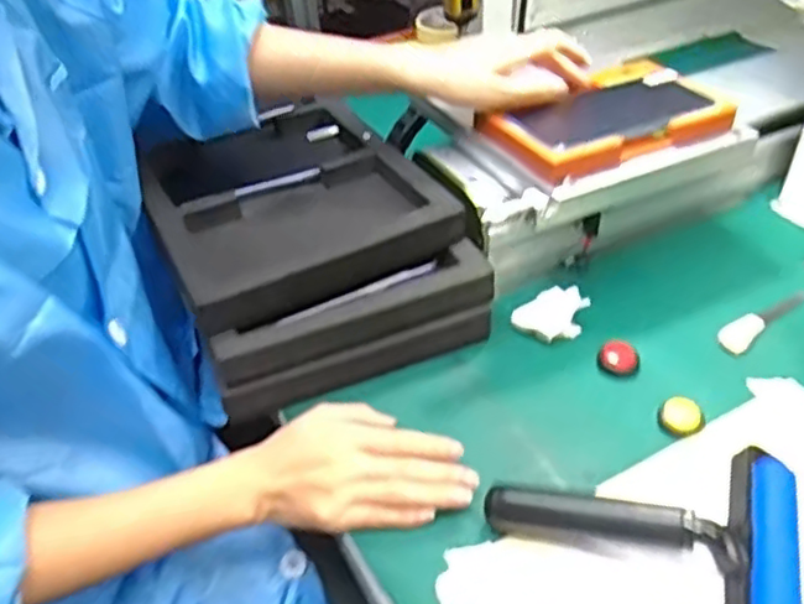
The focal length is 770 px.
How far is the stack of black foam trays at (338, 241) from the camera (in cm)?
67.1
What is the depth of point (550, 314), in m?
0.635
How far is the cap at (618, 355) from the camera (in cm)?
60.8
